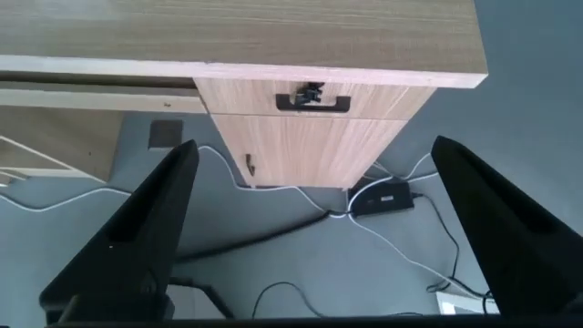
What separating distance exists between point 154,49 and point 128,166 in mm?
745

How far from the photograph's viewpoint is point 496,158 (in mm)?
1110

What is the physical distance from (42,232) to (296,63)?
1.007 metres

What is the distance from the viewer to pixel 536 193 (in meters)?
1.068

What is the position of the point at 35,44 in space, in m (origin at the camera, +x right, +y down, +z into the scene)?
(-0.279, -0.134, 0.329)

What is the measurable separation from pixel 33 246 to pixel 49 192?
16.5 cm

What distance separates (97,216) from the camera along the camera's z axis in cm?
93.4

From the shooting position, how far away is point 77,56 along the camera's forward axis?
331mm

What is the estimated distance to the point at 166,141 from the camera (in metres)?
0.994

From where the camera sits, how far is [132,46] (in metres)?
0.334

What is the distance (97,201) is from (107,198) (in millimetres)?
29

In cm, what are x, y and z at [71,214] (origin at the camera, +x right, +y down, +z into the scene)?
(-67.4, 15.6, 92.9)

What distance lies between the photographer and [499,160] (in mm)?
1106

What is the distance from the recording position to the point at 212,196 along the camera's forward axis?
38.91 inches

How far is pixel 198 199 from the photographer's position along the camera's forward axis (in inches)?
38.91

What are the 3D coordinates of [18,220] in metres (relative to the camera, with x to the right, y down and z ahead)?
(-0.826, 0.173, 0.916)
